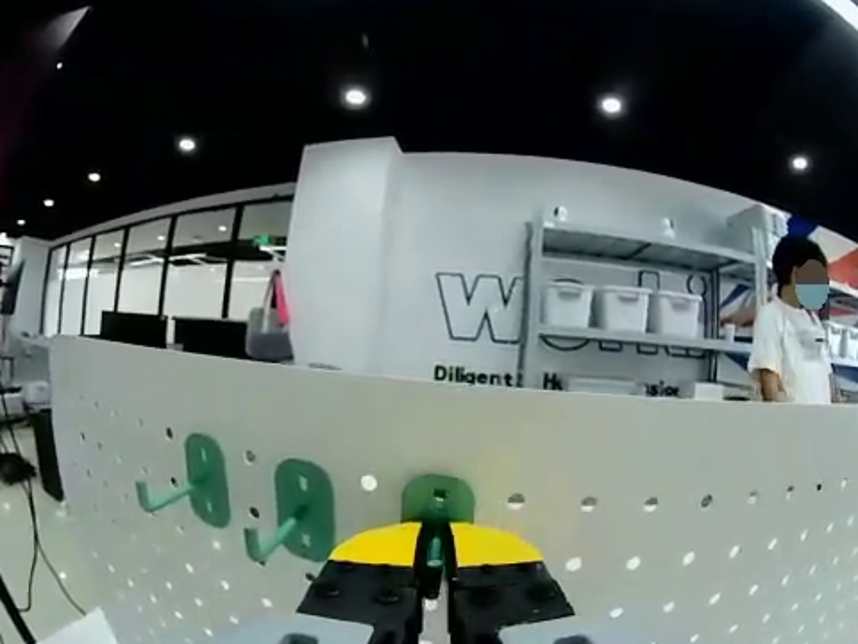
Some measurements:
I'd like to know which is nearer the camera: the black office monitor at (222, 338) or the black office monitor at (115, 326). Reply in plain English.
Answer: The black office monitor at (115, 326) is in front.
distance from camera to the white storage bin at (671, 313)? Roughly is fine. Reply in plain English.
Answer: I'd say 1792 mm.
